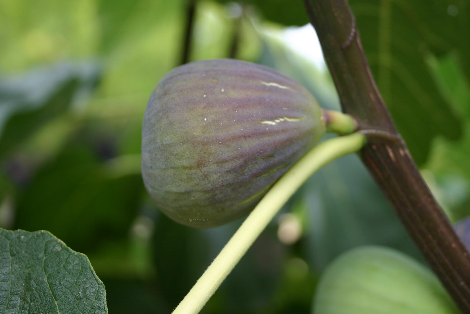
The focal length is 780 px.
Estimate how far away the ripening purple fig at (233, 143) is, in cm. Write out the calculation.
Endpoints: (141, 133), (325, 133)
True span ≈ 4.7 cm
Apparent span = 325 - 141 = 184 px
Distance = focal length × true span / apparent span = 780 × 4.7 / 184 = 19.9 cm
